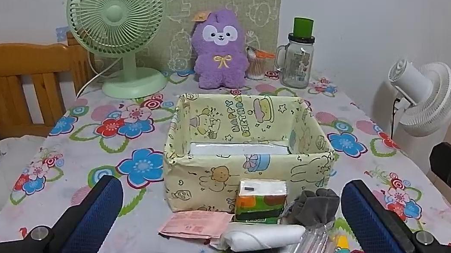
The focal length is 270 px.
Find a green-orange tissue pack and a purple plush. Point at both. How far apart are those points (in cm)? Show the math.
Green-orange tissue pack: at (260, 200), depth ≈ 26.4 cm
Purple plush: at (220, 49), depth ≈ 65.0 cm
Gap across the image ≈ 24.2 cm
Depth gap = 65.0 - 26.4 = 38.6 cm
Distance = sqrt(gap across the image^2 + depth gap^2) = sqrt(24.2^2 + 38.6^2) = 45.6 cm
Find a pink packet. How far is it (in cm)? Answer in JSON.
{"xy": [196, 224], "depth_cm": 26.5}
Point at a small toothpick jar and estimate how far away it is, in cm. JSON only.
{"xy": [256, 64], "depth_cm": 71.9}
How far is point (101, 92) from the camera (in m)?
0.61
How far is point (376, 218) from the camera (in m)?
0.08
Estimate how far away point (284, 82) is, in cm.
71.5
